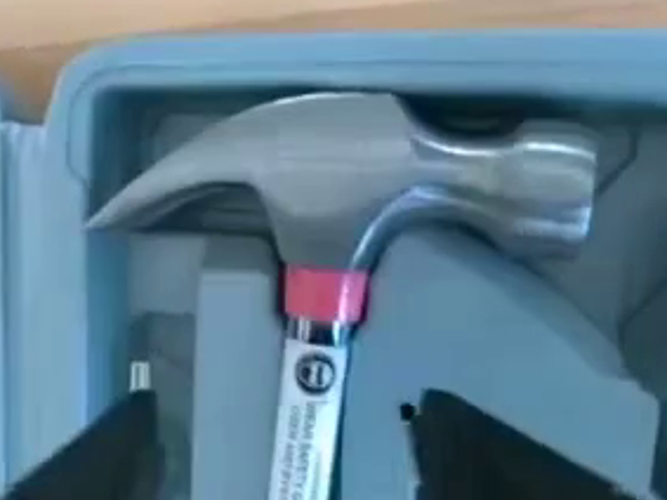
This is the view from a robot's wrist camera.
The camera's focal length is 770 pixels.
The distance from the camera to point [305, 102] comes out to 12.3 cm.
Between point [305, 102] and point [628, 43], the distance is 4.6 cm.
Point [201, 100] is at a depth of 13.5 cm.
Straight-line distance, point [201, 100] to point [199, 67]: 1.3 cm.
When point [199, 67] and point [484, 442] are compared by distance to the camera, the closer is point [484, 442].
